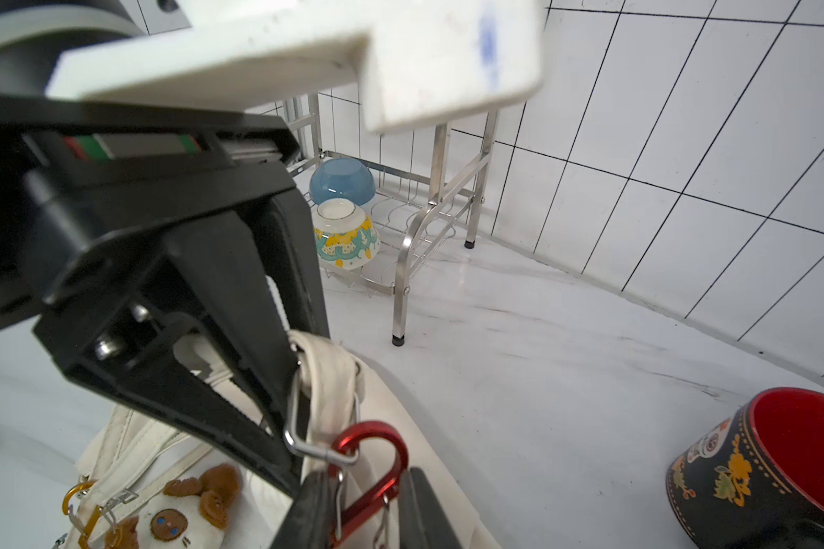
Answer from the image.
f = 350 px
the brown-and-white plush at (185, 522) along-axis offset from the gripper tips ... 10.7 centimeters
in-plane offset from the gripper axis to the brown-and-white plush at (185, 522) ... Left by 14.2 centimeters, down by 19.1 centimeters
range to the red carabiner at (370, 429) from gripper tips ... 1.7 centimeters
